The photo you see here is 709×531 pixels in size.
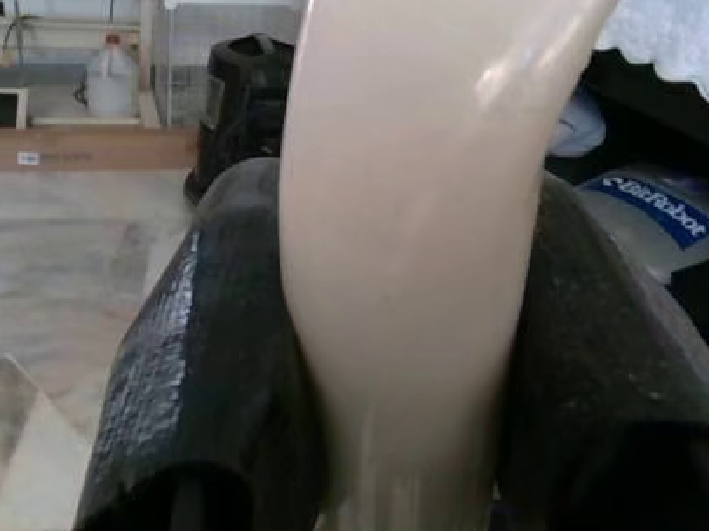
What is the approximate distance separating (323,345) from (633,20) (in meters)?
0.886

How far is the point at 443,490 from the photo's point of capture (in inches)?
2.74

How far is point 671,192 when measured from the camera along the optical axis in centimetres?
85.7

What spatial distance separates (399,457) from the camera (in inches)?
2.64

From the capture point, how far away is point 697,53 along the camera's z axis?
0.762m

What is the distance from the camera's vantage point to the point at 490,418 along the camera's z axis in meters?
0.068

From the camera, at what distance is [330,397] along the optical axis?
65mm

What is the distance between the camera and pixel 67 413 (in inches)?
42.16

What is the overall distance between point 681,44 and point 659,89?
0.216ft

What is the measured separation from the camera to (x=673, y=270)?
0.785 meters

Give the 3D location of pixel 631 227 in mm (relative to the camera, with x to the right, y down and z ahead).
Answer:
(313, -46, 827)

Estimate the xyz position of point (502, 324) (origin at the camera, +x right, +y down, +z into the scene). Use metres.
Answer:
(0.013, 0.005, 0.063)

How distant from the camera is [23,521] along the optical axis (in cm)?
91.6

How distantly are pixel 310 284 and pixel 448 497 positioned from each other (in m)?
0.025

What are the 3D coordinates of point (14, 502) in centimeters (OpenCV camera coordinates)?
(-45.3, 31.5, 93.6)
